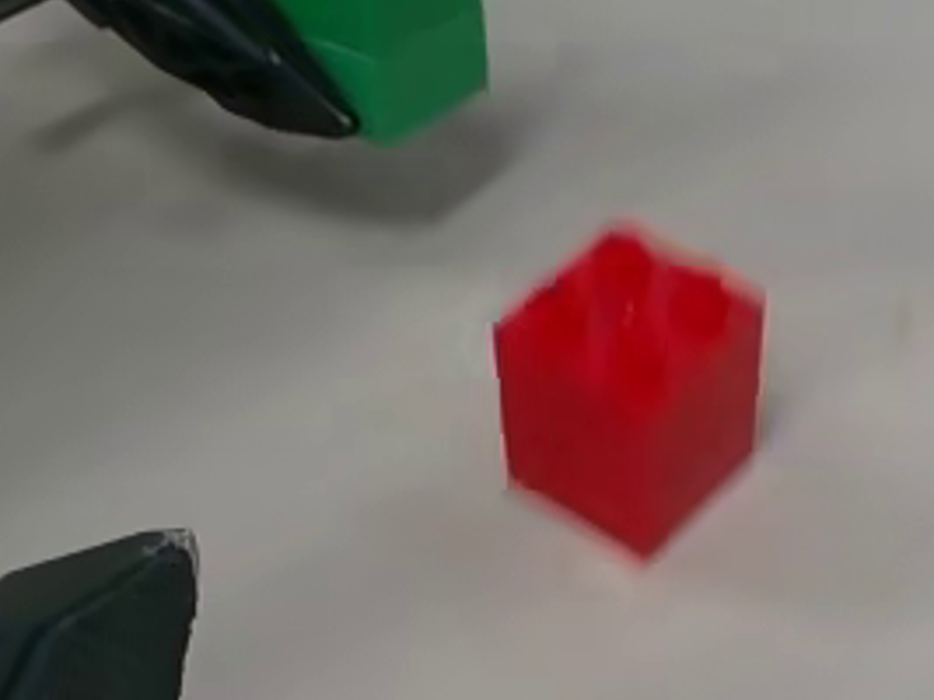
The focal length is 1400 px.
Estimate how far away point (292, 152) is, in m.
0.300
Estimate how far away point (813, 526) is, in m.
0.223
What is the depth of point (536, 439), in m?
0.222
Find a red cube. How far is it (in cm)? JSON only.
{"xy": [631, 362], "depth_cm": 20.2}
